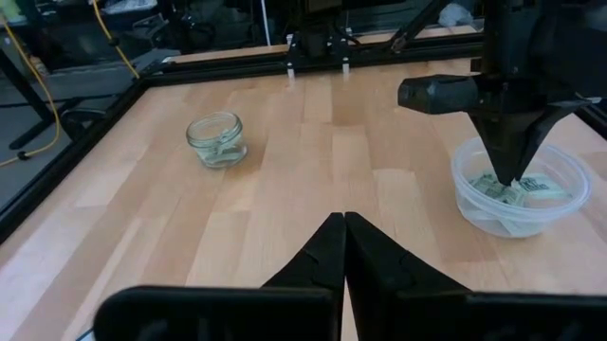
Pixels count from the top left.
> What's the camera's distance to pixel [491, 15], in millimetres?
It's about 217 millimetres away.
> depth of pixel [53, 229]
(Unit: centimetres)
Approximately 35.4 centimetres.
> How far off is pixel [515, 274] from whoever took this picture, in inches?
The depth is 10.0 inches.
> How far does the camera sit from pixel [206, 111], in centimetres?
Roughly 53.5 centimetres from the viewpoint.
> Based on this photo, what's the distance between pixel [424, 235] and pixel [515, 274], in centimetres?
It comes to 7.7 centimetres.
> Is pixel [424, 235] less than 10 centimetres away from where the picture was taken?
No
